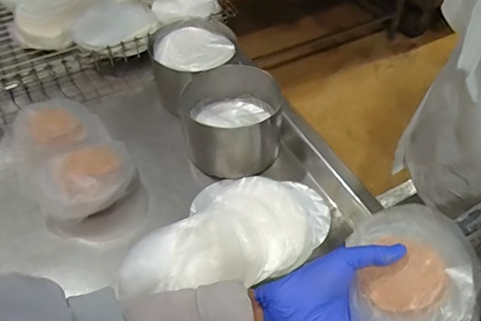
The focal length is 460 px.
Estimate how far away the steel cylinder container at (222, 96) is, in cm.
70.4
